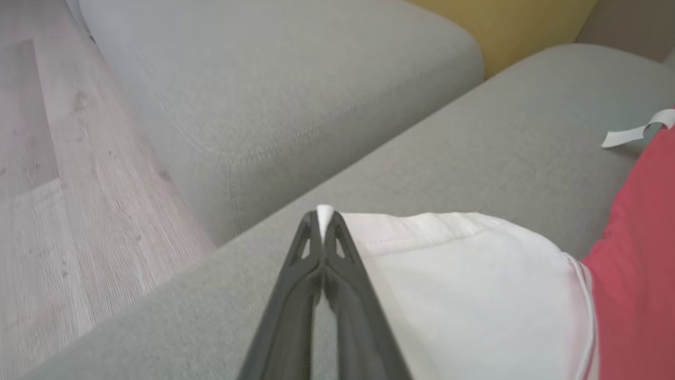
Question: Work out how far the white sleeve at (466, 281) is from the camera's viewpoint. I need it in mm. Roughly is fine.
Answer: 191 mm

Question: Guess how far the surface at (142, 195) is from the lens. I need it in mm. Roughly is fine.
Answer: 735 mm

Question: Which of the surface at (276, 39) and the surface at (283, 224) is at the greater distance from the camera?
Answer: the surface at (276, 39)

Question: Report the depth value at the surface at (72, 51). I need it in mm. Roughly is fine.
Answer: 1251 mm

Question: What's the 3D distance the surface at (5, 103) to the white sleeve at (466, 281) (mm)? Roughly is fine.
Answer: 1619 mm

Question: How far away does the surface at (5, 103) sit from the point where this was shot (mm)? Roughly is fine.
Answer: 1006 mm

